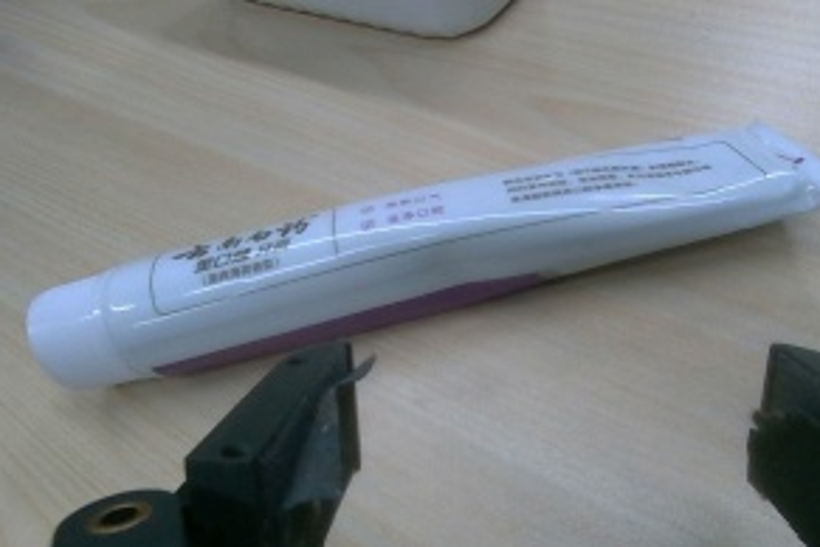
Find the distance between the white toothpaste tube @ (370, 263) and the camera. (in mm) 144 mm
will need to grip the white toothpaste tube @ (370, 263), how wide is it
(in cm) 2.9 cm
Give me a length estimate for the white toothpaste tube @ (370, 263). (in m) 0.198 m
